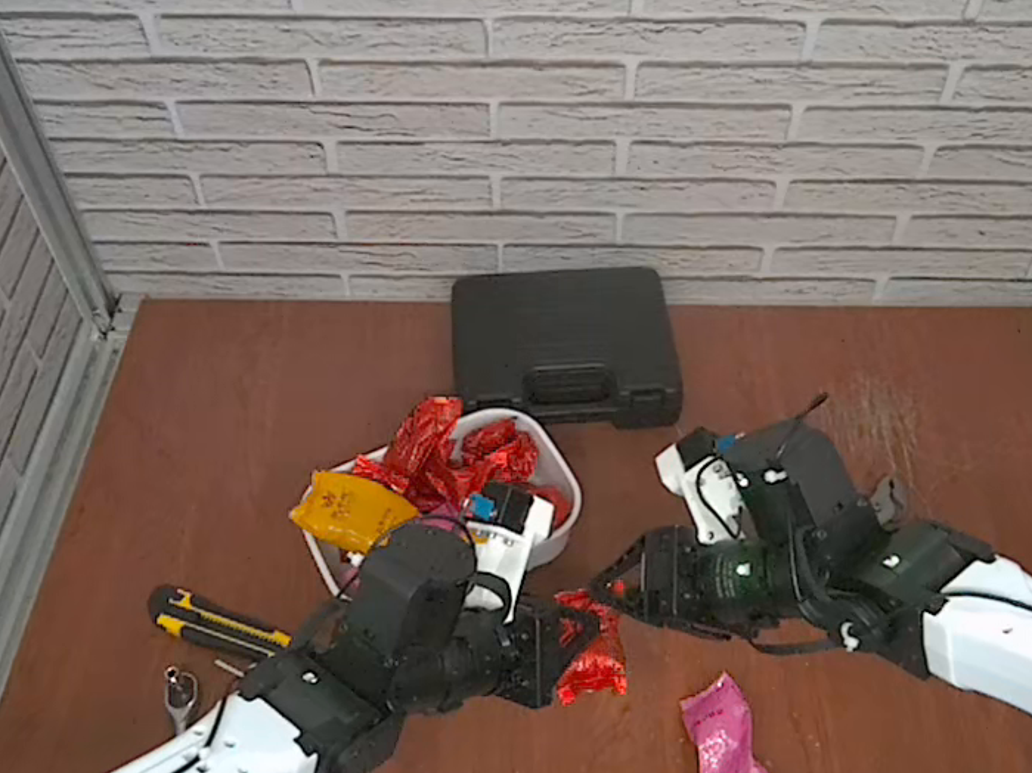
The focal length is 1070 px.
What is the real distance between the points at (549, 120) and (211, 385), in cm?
46.2
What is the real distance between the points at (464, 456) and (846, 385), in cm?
43.1
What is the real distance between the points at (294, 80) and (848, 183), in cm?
58.6
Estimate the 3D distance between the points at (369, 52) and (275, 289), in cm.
35.4
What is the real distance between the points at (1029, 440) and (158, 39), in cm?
95.9
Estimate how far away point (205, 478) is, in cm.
108.1
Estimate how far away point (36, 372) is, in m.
1.141
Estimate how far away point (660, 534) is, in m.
0.746
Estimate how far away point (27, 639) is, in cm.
97.4
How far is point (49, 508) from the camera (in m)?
1.087
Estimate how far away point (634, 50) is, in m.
1.028
